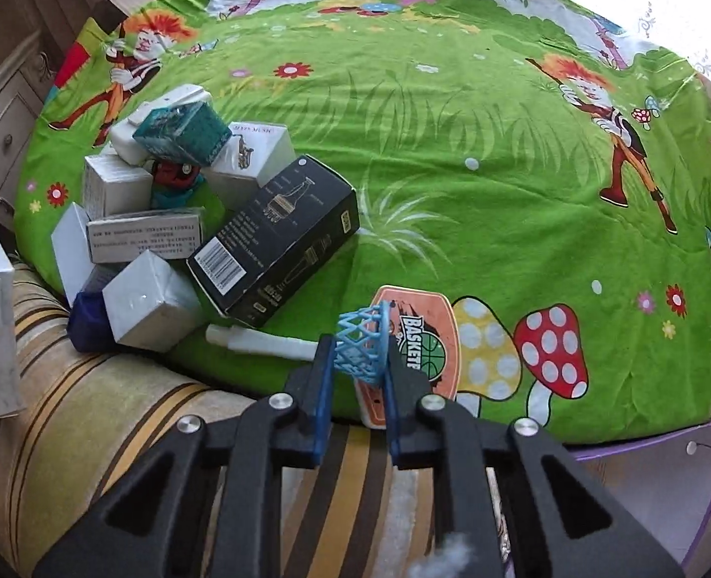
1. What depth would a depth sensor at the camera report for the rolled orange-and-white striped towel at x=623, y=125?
no rolled orange-and-white striped towel visible
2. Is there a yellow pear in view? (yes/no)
no
3. Locate the black box and estimate the distance from the camera (mm).
x=275, y=241, 133 mm
4. how far away is the surface at x=538, y=36 from the camera in this shot
around 260 mm
5. Is the little orange basketball backboard toy at x=415, y=341 in excess of 100 mm from the lens? (yes/no)
yes
